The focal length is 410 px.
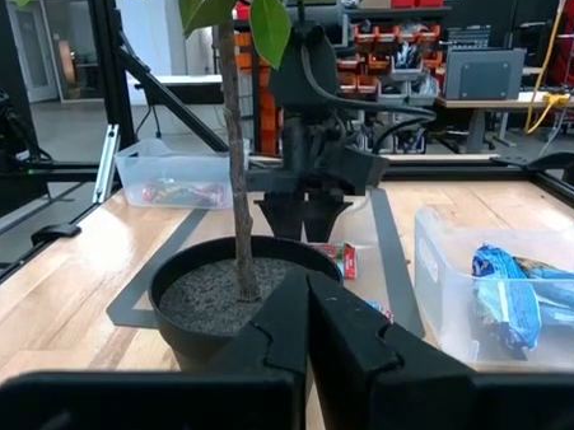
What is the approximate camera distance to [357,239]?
522 mm

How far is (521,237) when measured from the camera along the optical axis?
0.506 metres

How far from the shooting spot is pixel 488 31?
11.608 feet

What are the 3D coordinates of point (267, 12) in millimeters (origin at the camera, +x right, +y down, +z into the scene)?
(-8, -83, 168)

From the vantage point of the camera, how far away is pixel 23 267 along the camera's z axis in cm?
46.2

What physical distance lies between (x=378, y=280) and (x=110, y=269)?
29.6 cm

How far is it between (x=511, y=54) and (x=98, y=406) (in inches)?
95.22

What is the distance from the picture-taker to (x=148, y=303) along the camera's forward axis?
39.6cm

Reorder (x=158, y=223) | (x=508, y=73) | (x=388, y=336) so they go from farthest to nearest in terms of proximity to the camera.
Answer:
(x=508, y=73) > (x=158, y=223) > (x=388, y=336)

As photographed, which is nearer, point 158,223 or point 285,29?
point 285,29

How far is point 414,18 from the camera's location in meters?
2.080

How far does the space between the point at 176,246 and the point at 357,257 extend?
22.2 cm

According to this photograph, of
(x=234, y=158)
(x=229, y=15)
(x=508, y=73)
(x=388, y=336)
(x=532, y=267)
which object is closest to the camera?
(x=388, y=336)

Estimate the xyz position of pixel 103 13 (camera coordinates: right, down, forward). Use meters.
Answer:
(-0.293, -0.322, 0.641)

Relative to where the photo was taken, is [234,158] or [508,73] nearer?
[234,158]

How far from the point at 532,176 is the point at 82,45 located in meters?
4.267

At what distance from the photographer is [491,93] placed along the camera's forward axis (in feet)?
6.925

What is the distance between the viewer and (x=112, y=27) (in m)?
0.651

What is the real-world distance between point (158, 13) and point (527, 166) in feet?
12.961

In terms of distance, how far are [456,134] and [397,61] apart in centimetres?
114.3

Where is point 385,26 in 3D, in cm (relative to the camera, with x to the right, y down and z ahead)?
(49.6, -96.0, 212.0)

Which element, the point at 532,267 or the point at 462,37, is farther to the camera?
the point at 462,37

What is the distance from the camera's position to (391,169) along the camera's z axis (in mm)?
761
